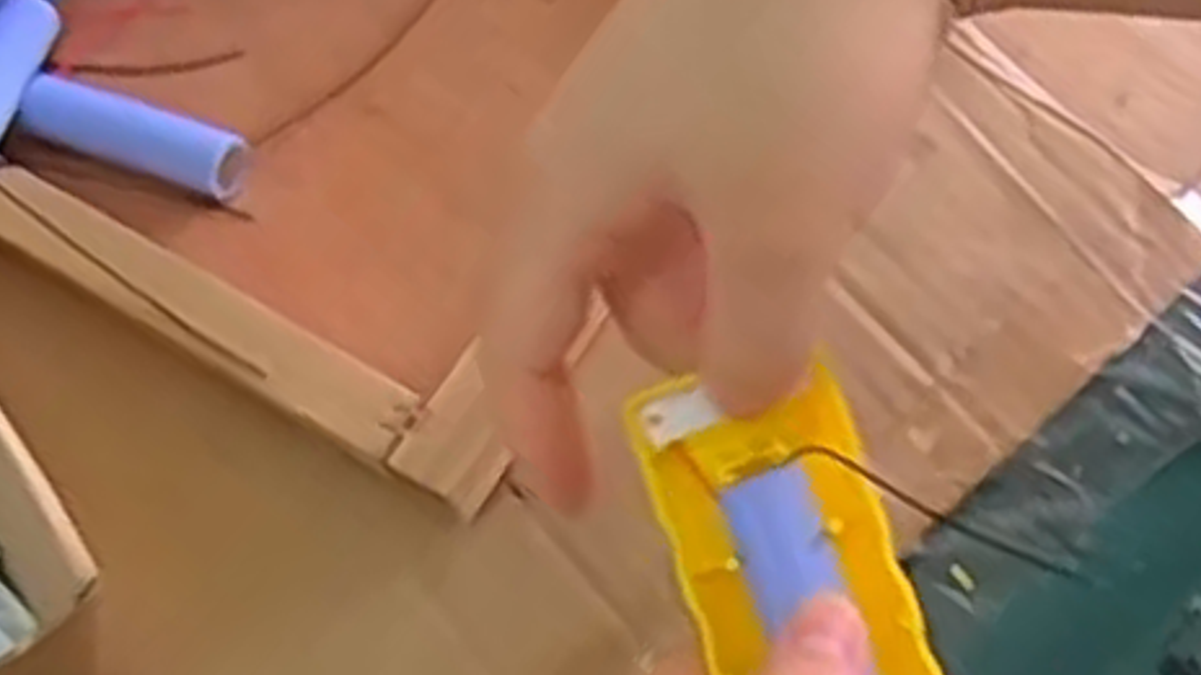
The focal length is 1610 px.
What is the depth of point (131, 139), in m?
0.453
